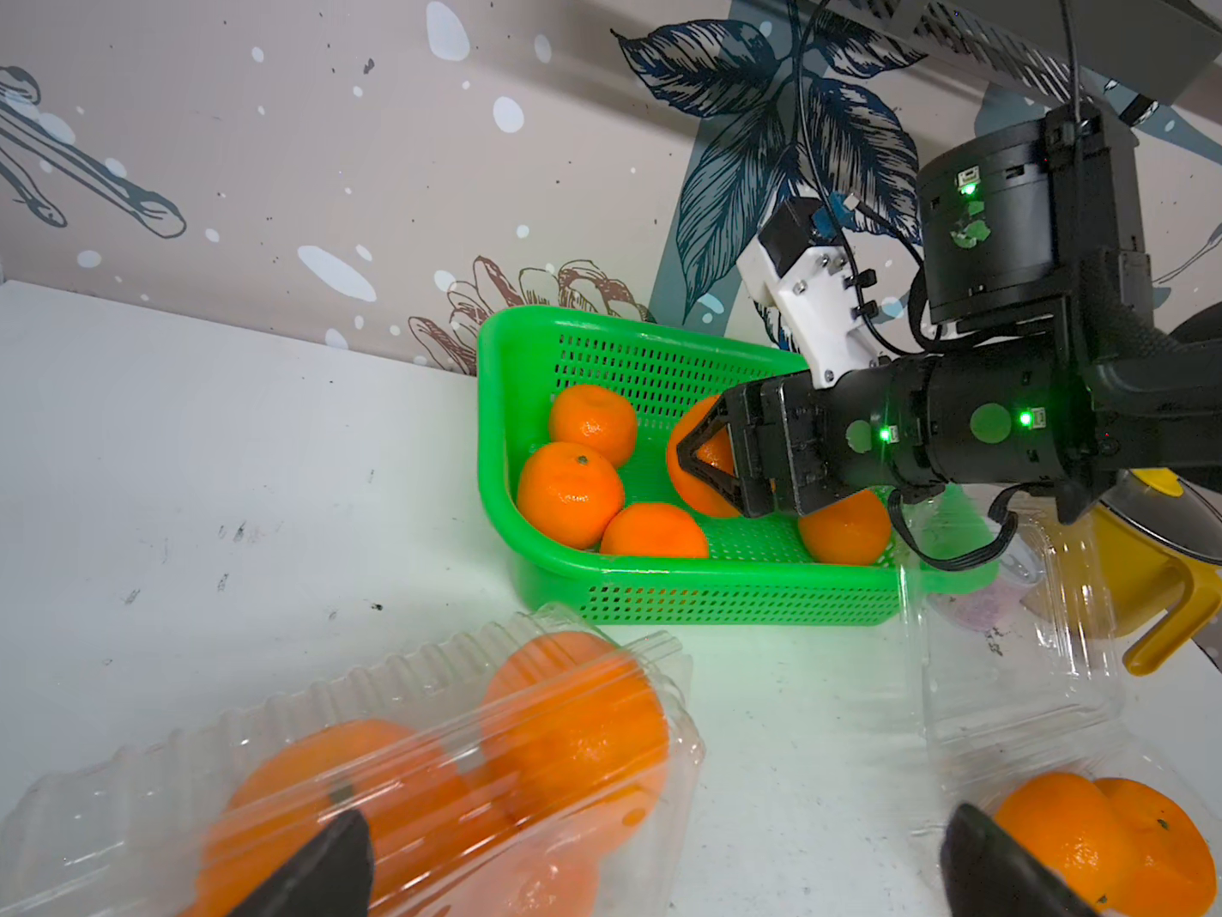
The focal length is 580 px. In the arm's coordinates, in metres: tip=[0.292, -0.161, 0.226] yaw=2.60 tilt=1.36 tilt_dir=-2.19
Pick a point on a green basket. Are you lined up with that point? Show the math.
Green basket: pixel (544, 349)
Going straight down, the gripper lands: below the image
Error right in the image: about -0.046 m
Error up in the image: about 0.404 m
Image right, in the arm's axes = (cos(yaw), sin(yaw)) = (cos(2.60), sin(2.60)) = (-0.857, 0.516)
Image up, in the arm's axes = (-sin(yaw), cos(yaw)) = (-0.516, -0.857)
Move = error right * image right + error up * image up = -0.046 * (-0.857, 0.516) + 0.404 * (-0.516, -0.857) = (-0.169, -0.370) m
Target = tip + move = (0.292, -0.161) + (-0.169, -0.370) = (0.123, -0.531) m
Length of the move = sqrt((-0.169)^2 + (-0.370)^2) = 0.407 m
Lined up (within 0.02 m)? 0.407 >= 0.02, so no
